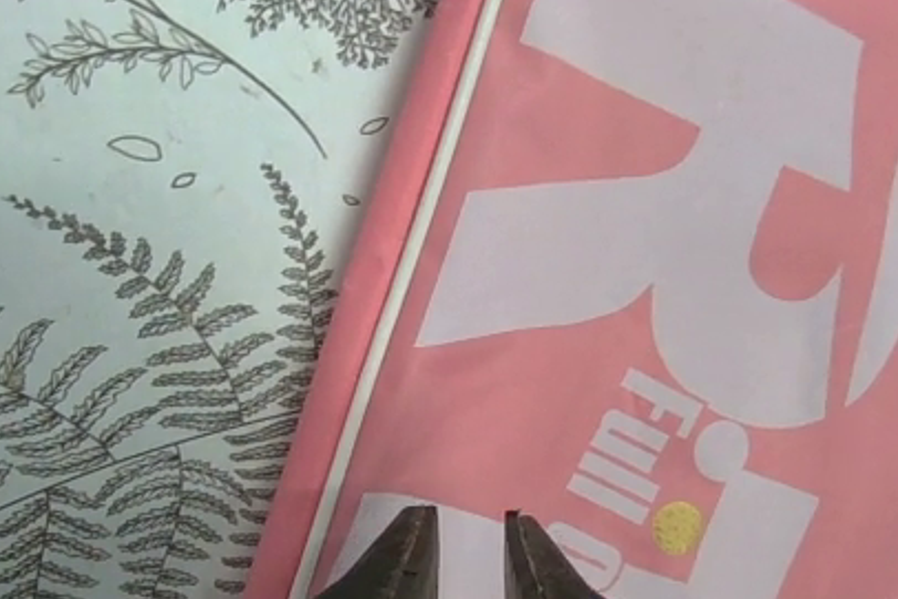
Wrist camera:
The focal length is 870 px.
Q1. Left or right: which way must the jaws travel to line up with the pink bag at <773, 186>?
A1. right

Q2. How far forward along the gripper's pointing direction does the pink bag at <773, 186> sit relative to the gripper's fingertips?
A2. 7.0 cm

